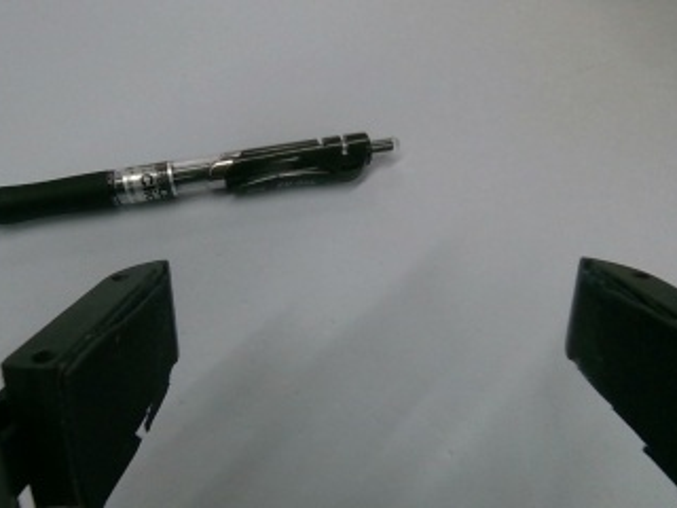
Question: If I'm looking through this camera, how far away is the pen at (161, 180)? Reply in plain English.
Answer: About 14.6 centimetres from the camera.

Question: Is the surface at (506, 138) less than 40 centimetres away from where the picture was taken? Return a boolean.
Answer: True

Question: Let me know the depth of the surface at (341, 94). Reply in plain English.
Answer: About 18.3 centimetres from the camera.

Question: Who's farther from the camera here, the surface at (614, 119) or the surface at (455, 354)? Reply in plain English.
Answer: I think the surface at (614, 119).

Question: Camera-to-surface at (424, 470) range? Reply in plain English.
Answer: About 12.0 centimetres.

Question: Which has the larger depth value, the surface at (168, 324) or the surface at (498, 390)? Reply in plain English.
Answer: The surface at (498, 390), by depth.

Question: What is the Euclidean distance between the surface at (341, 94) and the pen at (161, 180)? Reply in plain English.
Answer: I get 8.0 centimetres.

